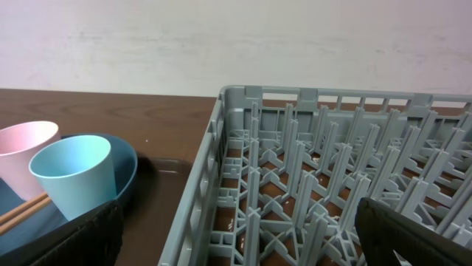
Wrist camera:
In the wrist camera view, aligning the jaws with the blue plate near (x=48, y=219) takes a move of 0.225 m to the left and 0.143 m down.
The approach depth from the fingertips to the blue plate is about 0.143 m.
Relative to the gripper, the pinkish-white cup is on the left.
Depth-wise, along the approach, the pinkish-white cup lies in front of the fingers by 0.207 m.
